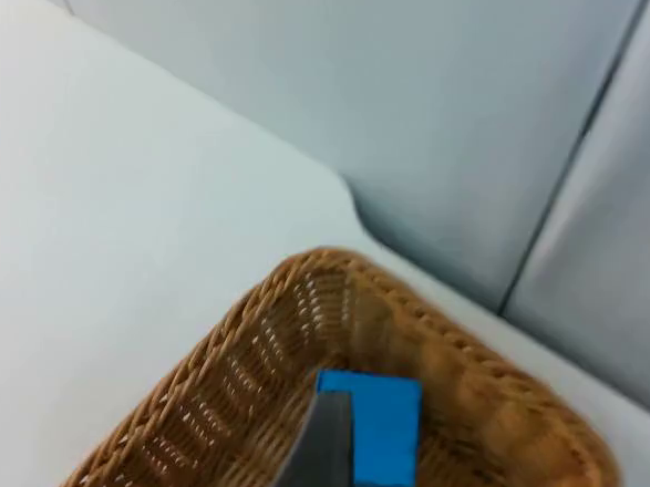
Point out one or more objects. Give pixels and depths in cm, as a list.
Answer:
- blue cube [385, 428]: 31.5 cm

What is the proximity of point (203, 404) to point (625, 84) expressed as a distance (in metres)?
0.240

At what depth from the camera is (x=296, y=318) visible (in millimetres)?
366

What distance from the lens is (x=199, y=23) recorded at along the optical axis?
428mm

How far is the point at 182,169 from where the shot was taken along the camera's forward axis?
467 millimetres

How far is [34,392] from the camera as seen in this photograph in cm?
39.6

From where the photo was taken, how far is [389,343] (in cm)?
36.2

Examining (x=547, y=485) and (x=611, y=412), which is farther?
(x=611, y=412)

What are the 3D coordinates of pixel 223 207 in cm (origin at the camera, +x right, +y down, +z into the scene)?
(-6.8, -2.4, 45.1)

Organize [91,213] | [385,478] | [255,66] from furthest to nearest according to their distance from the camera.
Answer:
[91,213]
[255,66]
[385,478]

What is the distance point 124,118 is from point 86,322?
158 millimetres

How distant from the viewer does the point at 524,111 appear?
30.6cm

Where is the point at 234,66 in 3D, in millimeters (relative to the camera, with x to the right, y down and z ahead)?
(-59, -115, 441)

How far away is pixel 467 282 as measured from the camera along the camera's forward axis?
457 millimetres

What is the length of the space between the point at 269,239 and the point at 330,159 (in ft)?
0.222

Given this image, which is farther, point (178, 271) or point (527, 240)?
point (178, 271)

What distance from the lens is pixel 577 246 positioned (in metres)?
0.354

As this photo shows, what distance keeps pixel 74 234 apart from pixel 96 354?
88mm
